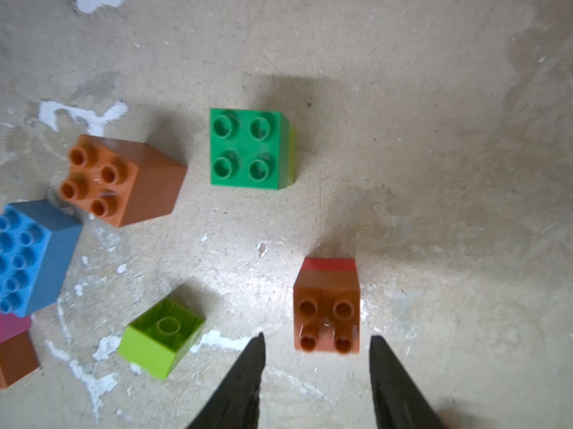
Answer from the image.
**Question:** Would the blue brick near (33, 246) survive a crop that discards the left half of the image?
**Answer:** no

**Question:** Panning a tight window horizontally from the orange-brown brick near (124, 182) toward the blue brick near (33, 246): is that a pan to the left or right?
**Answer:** left

